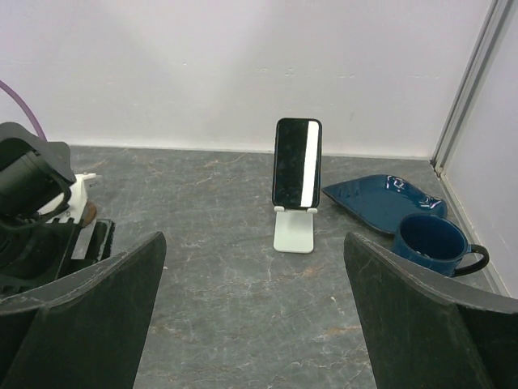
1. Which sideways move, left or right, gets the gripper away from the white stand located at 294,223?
left
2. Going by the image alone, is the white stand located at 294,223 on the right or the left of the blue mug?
left
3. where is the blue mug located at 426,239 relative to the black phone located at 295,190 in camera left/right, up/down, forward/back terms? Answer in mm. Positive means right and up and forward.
(+198, -74, -22)
